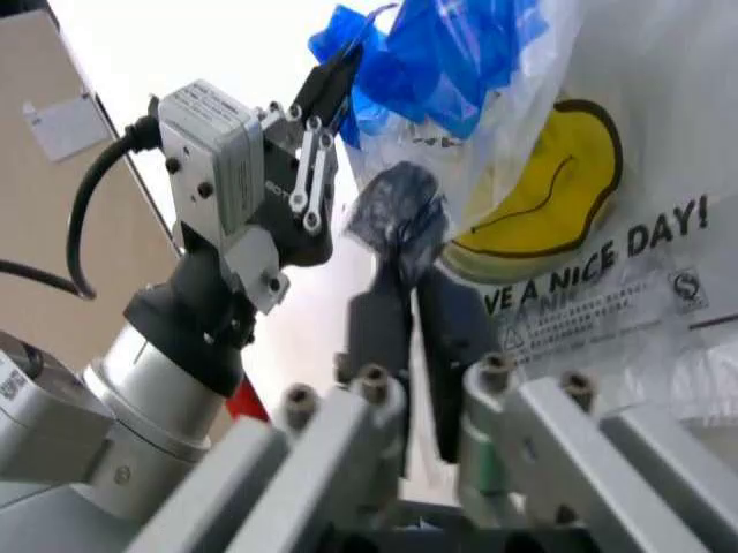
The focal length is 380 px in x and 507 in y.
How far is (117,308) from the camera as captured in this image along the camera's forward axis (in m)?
1.875

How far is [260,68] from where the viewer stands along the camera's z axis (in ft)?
1.608

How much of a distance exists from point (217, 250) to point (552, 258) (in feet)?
0.813

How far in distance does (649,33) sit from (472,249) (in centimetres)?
15.7

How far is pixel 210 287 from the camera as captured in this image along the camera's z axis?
232 millimetres

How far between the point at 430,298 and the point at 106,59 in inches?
35.87

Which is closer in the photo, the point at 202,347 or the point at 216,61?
the point at 202,347

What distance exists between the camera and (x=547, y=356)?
12.32 inches

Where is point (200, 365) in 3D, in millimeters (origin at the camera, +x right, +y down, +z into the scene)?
(-102, 40, 230)

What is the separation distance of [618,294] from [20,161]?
2301 millimetres

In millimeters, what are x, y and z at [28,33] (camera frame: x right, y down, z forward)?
(-1592, -867, 1751)

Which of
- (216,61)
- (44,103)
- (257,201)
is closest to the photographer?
(257,201)

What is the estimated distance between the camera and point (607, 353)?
289mm

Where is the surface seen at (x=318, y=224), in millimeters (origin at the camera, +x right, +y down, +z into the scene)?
(-29, -26, 232)

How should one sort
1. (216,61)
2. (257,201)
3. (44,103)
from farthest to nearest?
(44,103) → (216,61) → (257,201)

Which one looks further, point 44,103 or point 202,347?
point 44,103

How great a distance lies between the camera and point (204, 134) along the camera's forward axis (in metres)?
0.189

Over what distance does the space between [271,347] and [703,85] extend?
0.702 meters

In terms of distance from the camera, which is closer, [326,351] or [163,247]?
[326,351]

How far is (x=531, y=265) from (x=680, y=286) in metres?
0.097

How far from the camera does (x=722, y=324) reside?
0.809 ft

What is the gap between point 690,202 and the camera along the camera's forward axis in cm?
24.0

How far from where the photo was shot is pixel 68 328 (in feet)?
5.753
